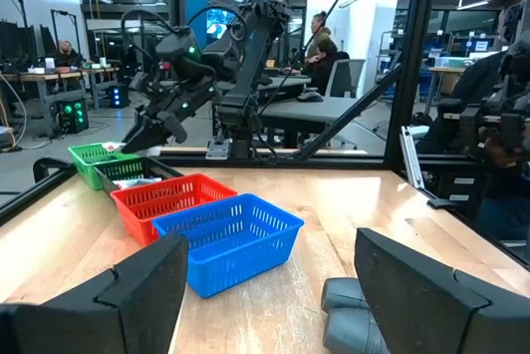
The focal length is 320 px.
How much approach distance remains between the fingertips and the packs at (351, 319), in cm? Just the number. 11.1
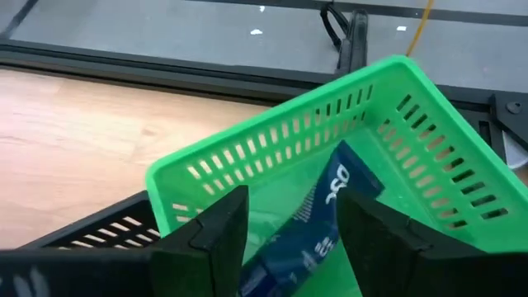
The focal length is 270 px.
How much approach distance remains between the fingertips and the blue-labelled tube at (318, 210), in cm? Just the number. 3.3
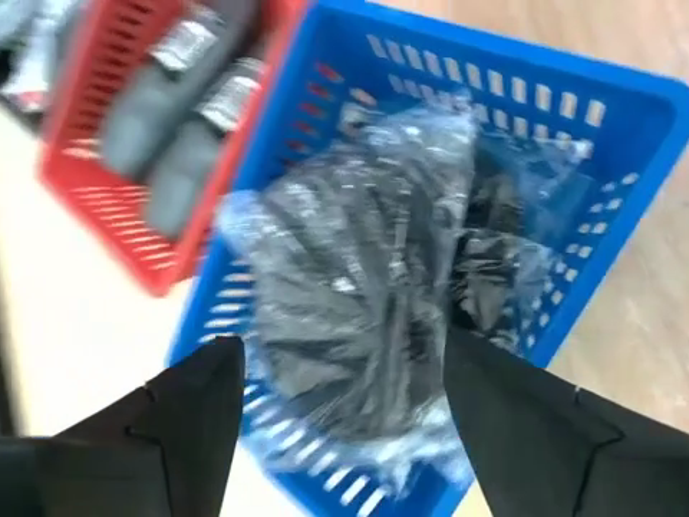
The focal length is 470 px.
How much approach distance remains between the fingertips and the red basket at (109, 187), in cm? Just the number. 13.1
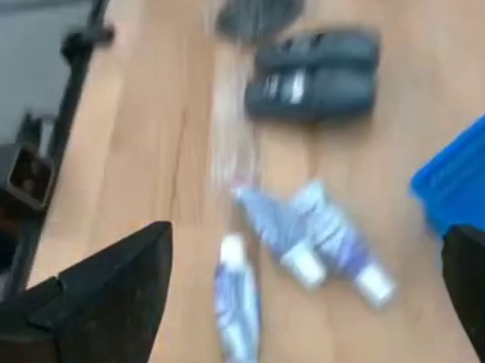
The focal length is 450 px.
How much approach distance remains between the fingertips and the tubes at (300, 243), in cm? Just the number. 17.7
